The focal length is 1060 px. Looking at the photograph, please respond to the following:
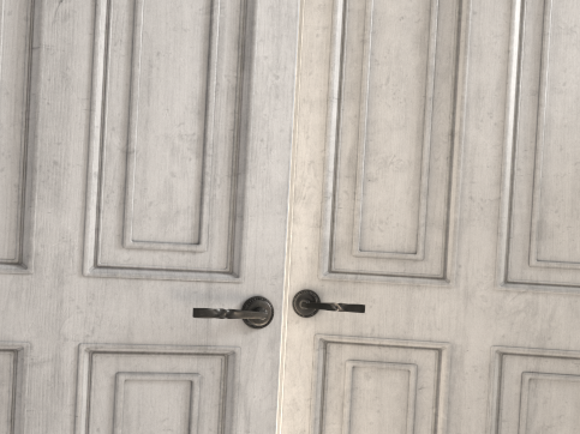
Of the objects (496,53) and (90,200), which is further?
(496,53)

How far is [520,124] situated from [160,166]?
3.41 feet

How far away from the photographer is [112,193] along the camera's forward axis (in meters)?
2.49

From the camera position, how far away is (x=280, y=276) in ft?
8.48

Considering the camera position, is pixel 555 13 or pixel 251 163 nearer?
pixel 251 163

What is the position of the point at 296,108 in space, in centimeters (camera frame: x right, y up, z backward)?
(2, 31, -304)

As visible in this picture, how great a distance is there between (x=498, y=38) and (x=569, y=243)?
598 mm

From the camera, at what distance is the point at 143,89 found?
2.52 metres

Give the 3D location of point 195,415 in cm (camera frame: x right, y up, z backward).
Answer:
(-23, -48, -254)

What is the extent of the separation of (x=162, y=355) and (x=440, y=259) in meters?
0.87

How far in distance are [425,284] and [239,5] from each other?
0.93 meters

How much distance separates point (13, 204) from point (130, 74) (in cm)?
40

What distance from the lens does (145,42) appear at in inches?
99.1

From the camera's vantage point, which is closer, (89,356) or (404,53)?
(89,356)

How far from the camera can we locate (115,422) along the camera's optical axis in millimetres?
2487

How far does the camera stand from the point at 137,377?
2.50 metres

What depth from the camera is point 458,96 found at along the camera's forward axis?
2963 mm

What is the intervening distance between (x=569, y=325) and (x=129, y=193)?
4.13ft

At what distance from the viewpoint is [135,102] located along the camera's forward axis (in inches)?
98.5

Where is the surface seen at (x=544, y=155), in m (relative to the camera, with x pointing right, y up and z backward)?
(0.70, 0.17, -2.94)

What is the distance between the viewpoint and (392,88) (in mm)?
2996
